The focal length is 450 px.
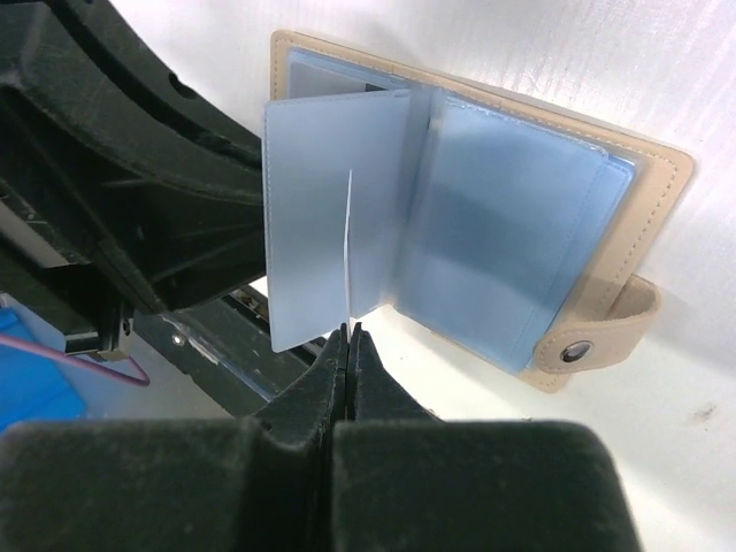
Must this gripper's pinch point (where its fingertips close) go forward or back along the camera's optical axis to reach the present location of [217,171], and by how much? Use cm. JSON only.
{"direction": "back", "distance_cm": 2.0}

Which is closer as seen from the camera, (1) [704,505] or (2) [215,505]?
(2) [215,505]

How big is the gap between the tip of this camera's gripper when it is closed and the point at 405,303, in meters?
0.060

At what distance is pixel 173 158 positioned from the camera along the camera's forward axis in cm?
11.7

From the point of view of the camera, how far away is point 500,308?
0.578 ft

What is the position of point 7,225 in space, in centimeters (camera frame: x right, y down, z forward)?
(-8.1, -1.2, 9.9)

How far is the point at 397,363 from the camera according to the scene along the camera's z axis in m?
0.237

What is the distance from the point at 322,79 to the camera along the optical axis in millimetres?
178

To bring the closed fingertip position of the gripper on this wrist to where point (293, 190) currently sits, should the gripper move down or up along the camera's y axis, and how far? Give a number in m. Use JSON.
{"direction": "up", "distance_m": 0.046}

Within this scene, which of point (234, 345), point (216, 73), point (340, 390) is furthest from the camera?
point (234, 345)

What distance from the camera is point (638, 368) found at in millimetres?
161

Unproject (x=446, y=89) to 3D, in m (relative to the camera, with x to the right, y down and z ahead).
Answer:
(0.026, -0.066, 0.156)

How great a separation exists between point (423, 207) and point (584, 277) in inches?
2.49

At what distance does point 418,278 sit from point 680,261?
94 millimetres

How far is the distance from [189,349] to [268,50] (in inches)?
10.51

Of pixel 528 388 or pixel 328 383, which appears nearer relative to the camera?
pixel 328 383

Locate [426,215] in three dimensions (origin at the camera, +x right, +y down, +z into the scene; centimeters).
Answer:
(2.1, -2.5, 17.7)

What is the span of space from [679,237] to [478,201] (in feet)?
0.205

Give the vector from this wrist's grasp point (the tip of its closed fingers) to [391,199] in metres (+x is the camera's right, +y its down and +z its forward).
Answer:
(0.014, -0.049, 0.022)

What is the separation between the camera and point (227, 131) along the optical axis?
14.0 centimetres

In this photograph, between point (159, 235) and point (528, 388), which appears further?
point (528, 388)

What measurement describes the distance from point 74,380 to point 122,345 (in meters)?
0.677

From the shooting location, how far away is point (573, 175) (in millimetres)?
139

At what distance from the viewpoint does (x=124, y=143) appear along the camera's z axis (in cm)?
10.2

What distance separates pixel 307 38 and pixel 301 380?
0.143 m

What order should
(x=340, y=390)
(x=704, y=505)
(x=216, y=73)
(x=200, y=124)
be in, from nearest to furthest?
(x=340, y=390), (x=200, y=124), (x=704, y=505), (x=216, y=73)

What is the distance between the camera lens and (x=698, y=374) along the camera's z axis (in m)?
0.150
